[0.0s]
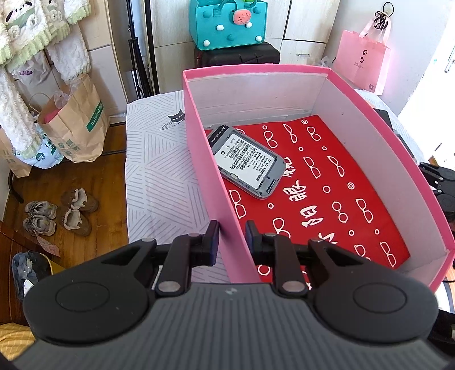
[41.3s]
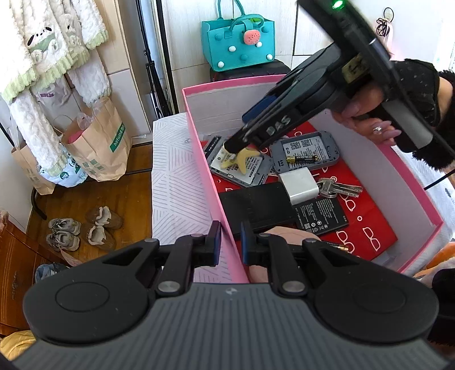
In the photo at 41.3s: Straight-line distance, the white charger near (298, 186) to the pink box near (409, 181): one hundred forty-one millimetres.
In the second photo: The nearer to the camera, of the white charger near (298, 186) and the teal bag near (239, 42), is the white charger.
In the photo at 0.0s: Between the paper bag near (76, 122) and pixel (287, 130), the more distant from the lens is the paper bag near (76, 122).
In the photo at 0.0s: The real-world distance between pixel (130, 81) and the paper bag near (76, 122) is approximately five hundred thirty-five millimetres.
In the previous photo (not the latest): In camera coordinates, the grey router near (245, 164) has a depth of two hundred fifty-five millimetres.
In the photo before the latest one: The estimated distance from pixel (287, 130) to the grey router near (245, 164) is ninety-one millimetres.
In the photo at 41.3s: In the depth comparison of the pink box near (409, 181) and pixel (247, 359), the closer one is pixel (247, 359).
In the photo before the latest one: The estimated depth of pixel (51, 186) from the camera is nine hundred seventeen millimetres.
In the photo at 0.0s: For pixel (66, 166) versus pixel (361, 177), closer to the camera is pixel (361, 177).
